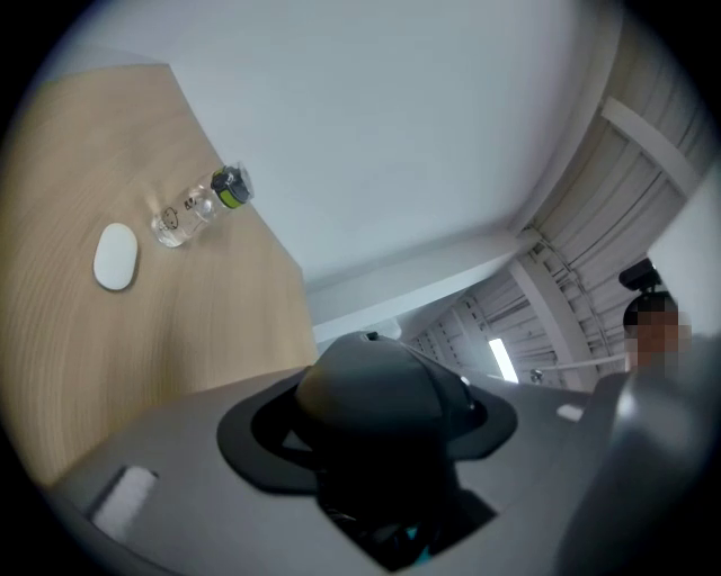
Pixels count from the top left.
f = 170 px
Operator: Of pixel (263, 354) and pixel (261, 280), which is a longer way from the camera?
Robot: pixel (261, 280)
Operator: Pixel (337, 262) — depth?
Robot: 36.7 inches
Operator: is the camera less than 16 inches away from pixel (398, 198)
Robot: no
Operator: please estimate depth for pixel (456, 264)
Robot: 42.4 inches
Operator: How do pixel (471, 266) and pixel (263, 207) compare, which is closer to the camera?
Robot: pixel (263, 207)
